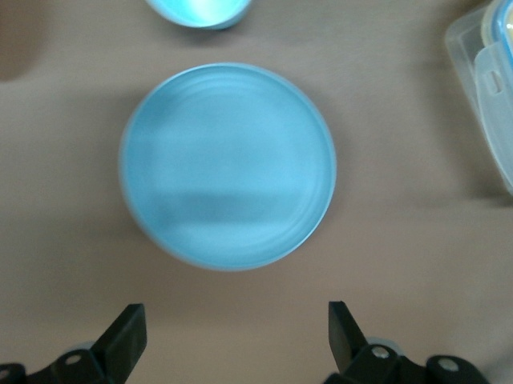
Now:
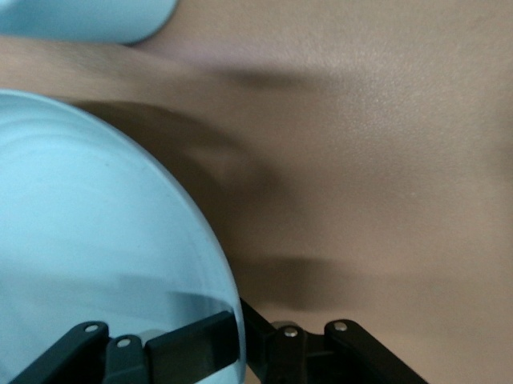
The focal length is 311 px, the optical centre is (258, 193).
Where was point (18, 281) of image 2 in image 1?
[168, 166]
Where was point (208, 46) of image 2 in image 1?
[268, 24]
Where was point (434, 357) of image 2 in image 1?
[396, 183]
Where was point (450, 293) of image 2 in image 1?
[400, 143]
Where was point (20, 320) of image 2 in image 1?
[169, 189]
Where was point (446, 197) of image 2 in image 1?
[391, 90]
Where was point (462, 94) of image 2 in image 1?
[393, 36]
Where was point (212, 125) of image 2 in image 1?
[272, 65]
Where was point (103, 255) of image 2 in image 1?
[217, 143]
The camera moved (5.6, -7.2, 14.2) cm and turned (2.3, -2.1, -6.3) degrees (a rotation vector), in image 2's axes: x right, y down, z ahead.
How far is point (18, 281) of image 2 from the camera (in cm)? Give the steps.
Same point in image 1: (168, 166)
Lens distortion: small
With the camera's turn undone = (168, 166) rotated by (-2.3, 2.1, 6.3) degrees = (183, 170)
Shift in x = 183 - 18 = 165 px
Pixels from centre = 183 - 258 = -75 px
Depth = (focal length * move right - pixels from centre * move ahead) / shift = (311 * 5.6 - (-75) * 14.2) / 165 = (1741.6 - (-1065)) / 165 = 2806.6 / 165 = 17.0 cm
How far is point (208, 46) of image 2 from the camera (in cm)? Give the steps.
Same point in image 1: (268, 24)
Lens distortion: small
With the camera's turn undone = (268, 24) rotated by (-2.3, 2.1, 6.3) degrees = (297, 42)
Shift in x = 297 - 208 = 89 px
Pixels from centre = 297 - 258 = 39 px
Depth = (focal length * move right - pixels from centre * move ahead) / shift = (311 * 5.6 - 39 * 14.2) / 89 = (1741.6 - 553.8) / 89 = 1187.8 / 89 = 13.3 cm
